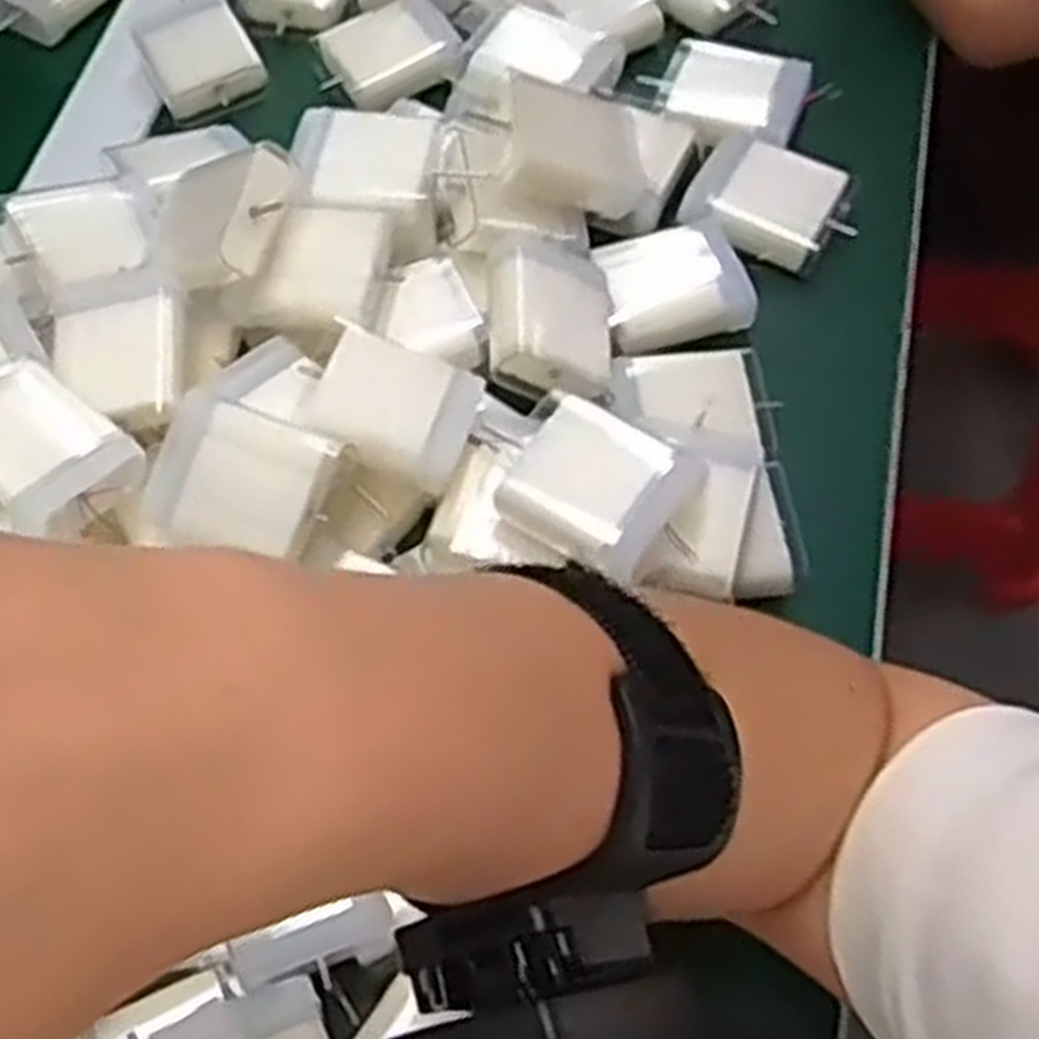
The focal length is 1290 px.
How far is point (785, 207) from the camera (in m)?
0.46
